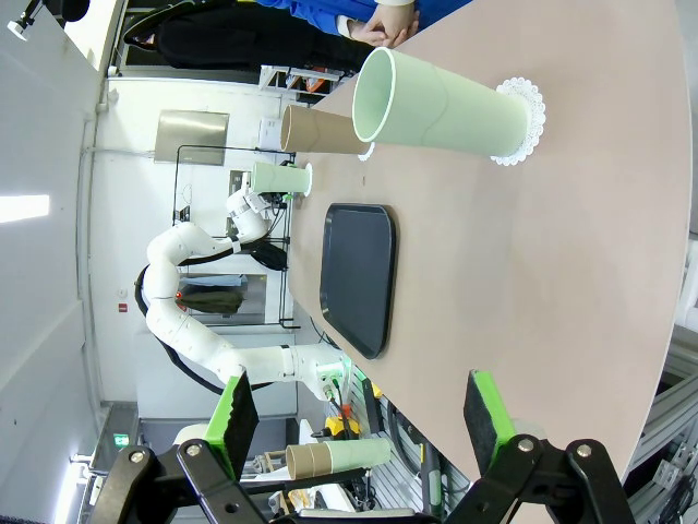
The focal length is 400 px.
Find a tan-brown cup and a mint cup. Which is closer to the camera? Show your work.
Tan-brown cup: at (309, 130), depth ≈ 64.8 cm
Mint cup: at (410, 103), depth ≈ 29.4 cm
Comparison: 29.4 < 64.8
Closer: mint cup
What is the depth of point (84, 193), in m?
3.458
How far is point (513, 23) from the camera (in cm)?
35.3
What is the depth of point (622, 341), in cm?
25.9
